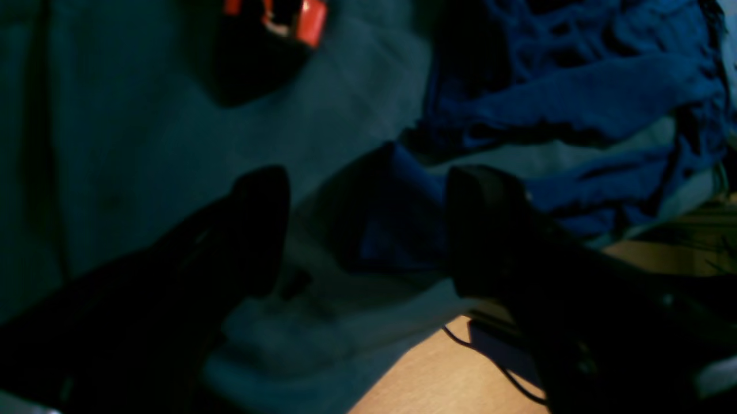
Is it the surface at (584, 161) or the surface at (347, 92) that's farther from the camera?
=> the surface at (584, 161)
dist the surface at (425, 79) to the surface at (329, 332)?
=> 16 cm
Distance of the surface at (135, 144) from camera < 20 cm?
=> yes
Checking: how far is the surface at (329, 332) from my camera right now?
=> 16 cm
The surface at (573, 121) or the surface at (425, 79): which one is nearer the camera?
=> the surface at (425, 79)
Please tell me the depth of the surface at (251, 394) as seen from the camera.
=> 15 cm
